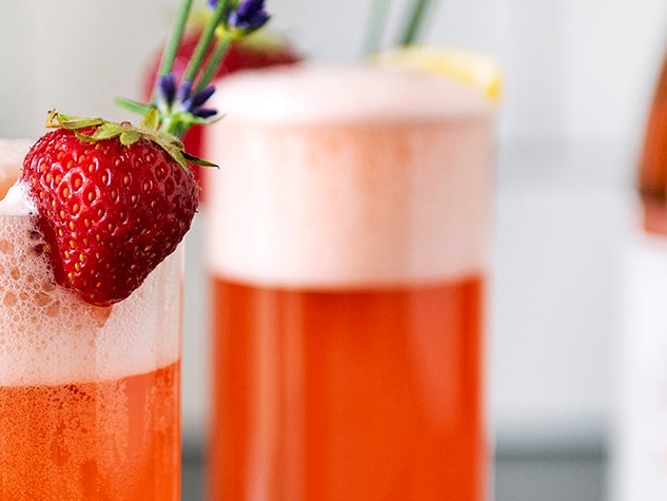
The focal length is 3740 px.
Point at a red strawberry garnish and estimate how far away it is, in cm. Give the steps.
Pixel: (109, 205)
Endpoints: (90, 119), (125, 296)
Span in pixels = sqrt((125 - 90)**2 + (296 - 119)**2) = 180 px
True span ~ 2.8 cm
Depth = focal length * true span / span in pixels = 3740 * 2.8 / 180 = 58.2 cm
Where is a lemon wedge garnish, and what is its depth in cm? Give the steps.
Pixel: (447, 64)
Endpoints: (376, 53), (504, 76)
Span in pixels = sqrt((504 - 376)**2 + (76 - 53)**2) = 130 px
True span ~ 2.5 cm
Depth = focal length * true span / span in pixels = 3740 * 2.5 / 130 = 71.9 cm
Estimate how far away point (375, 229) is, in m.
0.695
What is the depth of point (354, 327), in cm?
70.0
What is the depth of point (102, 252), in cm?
58.9
